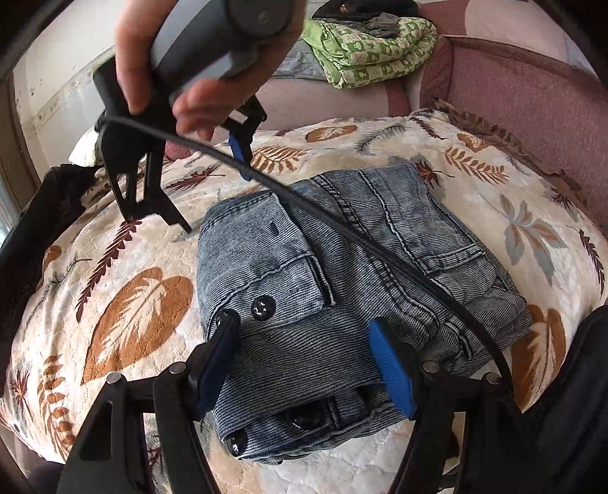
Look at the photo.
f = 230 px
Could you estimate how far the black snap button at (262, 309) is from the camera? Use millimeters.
120 millimeters.
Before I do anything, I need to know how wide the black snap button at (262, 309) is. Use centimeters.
1.4 centimeters.
